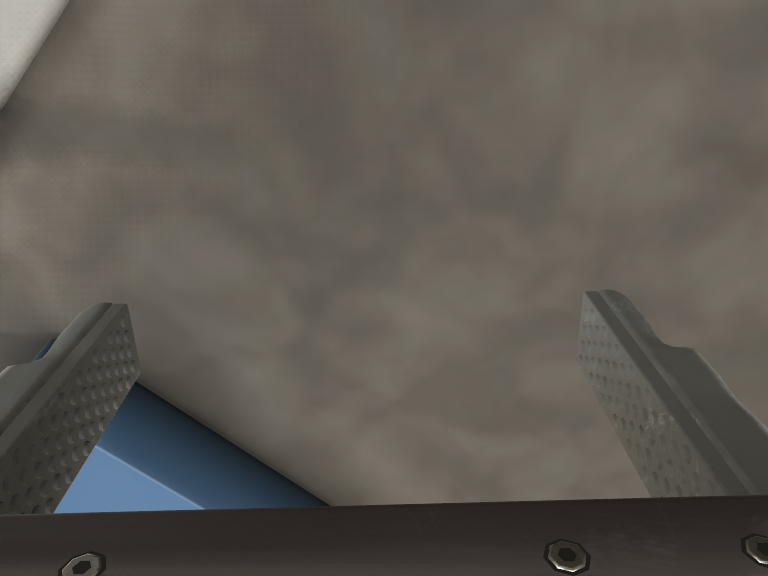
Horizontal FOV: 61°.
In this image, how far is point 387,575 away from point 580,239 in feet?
0.814

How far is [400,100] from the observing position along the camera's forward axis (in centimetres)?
26.3

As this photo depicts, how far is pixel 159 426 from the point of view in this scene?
0.331 metres

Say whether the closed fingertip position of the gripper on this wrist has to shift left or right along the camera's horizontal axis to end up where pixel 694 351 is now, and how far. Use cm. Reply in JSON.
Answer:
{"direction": "right", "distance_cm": 6.9}

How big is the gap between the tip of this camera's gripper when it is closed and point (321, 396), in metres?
0.188

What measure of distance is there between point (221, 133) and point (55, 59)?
0.227 ft

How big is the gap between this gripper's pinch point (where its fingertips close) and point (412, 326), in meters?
0.158

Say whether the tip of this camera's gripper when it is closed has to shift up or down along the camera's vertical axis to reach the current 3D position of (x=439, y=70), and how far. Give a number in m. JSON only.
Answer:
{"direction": "up", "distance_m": 0.097}

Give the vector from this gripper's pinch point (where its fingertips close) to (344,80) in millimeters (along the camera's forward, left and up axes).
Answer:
(96, 9, 94)

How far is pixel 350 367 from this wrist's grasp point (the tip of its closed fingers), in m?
0.173

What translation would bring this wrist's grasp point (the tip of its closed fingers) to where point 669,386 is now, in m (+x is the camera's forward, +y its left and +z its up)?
(-0.044, -0.059, -0.007)

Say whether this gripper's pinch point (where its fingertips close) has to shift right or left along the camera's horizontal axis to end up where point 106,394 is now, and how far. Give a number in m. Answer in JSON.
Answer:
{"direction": "left", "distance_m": 0.055}

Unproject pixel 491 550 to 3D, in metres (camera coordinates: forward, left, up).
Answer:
(0.069, -0.011, -0.028)

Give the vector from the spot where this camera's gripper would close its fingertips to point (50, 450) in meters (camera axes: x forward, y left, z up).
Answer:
(-0.044, 0.054, -0.019)

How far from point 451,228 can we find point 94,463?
24.6cm

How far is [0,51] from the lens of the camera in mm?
244

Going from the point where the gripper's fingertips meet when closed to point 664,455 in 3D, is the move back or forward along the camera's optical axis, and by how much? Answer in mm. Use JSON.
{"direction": "back", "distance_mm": 48}

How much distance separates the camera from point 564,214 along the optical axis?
0.286 m

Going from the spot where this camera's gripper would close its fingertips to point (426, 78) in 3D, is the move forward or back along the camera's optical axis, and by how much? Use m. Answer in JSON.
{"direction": "forward", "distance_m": 0.095}

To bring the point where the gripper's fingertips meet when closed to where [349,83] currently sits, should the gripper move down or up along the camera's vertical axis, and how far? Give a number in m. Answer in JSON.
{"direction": "up", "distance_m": 0.093}
